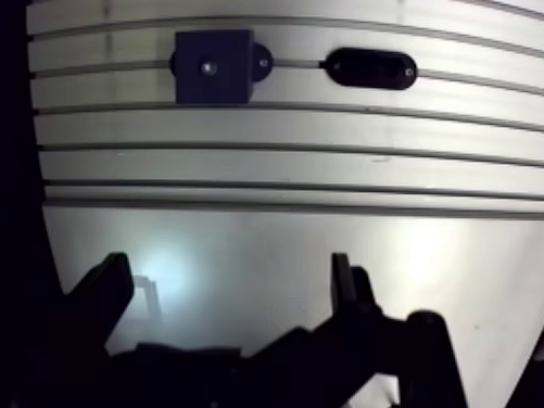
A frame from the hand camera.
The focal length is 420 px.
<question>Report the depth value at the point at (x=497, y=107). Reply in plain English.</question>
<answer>In camera coordinates, the point at (x=497, y=107) has a depth of 18.2 inches.</answer>
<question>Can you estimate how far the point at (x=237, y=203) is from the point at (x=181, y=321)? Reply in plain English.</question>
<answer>The Euclidean distance from the point at (x=181, y=321) to the point at (x=237, y=203) measures 8.2 inches.</answer>
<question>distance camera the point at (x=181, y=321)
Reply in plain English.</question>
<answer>Measured from the camera, the point at (x=181, y=321) is 23.4 inches away.</answer>
